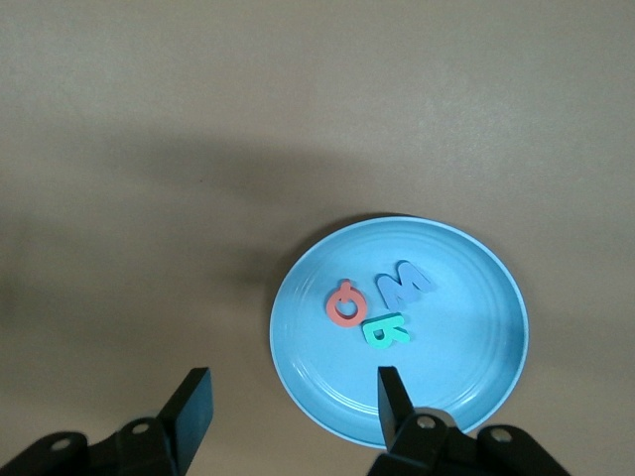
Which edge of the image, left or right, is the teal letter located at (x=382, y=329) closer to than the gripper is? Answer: right
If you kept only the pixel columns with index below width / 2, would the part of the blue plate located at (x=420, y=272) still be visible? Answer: no
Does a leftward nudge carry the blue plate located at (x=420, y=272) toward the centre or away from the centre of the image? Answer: toward the centre
